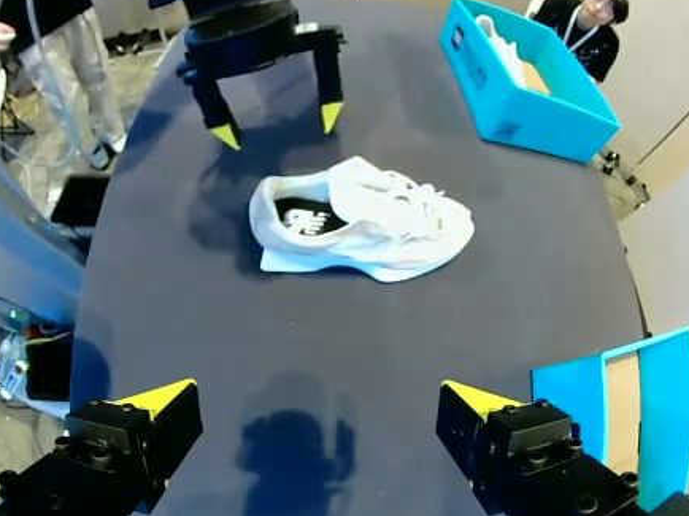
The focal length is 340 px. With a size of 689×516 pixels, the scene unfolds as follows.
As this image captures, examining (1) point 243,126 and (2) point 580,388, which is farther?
(1) point 243,126

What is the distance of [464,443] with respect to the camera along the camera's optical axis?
0.093m

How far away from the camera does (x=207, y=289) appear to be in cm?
39.9

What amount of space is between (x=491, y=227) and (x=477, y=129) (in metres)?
0.216

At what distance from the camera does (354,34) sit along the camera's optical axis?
0.656 m

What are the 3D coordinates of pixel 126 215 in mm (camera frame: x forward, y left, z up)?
(423, 326, 67)

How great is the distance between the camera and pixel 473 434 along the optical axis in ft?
0.289

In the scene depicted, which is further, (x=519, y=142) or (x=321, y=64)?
(x=519, y=142)

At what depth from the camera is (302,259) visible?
0.396 metres

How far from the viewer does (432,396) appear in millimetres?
384

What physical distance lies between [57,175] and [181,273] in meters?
1.638

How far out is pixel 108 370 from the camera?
0.338m

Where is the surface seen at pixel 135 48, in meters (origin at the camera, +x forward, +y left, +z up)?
(1.645, 1.410, 1.479)

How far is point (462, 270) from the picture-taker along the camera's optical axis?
45.3 centimetres

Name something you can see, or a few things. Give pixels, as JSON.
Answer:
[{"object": "shoe", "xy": [354, 221]}]

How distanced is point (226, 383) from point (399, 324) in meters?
0.225

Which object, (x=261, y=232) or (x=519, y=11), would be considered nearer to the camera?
(x=261, y=232)

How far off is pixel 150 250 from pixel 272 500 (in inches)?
14.40
